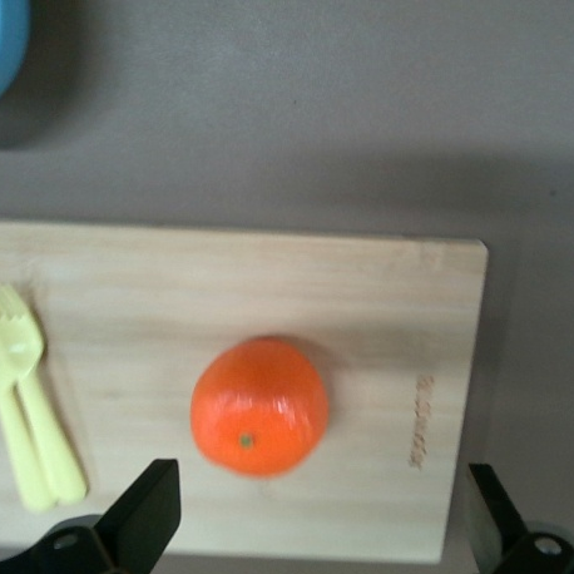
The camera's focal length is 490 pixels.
**gripper needs to avoid the bamboo cutting board at (x=137, y=306) — move left or right?**
Right

**To get to the bamboo cutting board at (x=137, y=306), what vertical direction in the photo does the orange at (x=258, y=401) need to move in?**
Up

**In the camera view, which way is the orange at (x=258, y=401) from the bamboo cutting board at (x=137, y=306): left or right?**
Right

